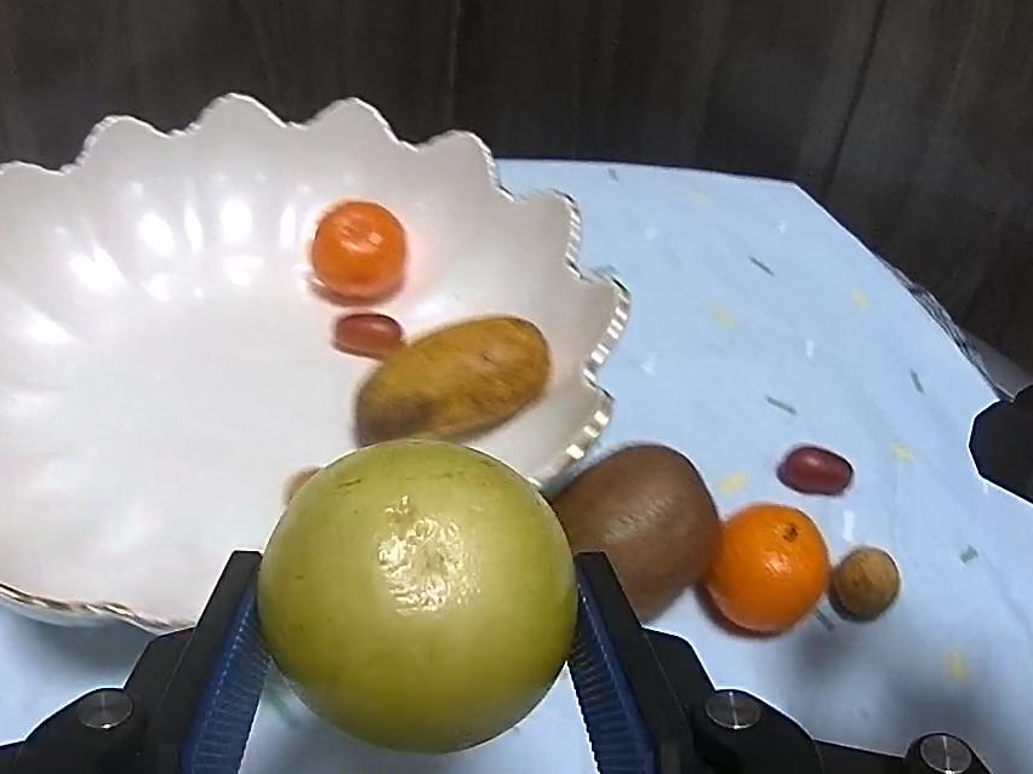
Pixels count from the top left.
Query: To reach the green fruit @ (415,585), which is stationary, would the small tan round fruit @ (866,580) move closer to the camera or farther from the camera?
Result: closer
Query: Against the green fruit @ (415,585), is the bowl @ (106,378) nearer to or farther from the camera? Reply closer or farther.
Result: farther
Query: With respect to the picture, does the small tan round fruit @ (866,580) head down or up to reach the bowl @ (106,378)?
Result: up
